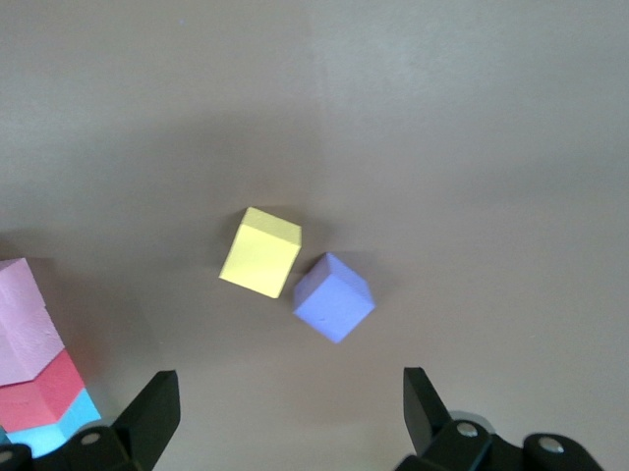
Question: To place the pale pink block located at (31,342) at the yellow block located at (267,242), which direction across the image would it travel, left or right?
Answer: Right.

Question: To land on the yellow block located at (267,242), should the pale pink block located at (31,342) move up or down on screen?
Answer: Up.

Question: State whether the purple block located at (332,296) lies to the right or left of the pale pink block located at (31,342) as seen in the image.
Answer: Right.

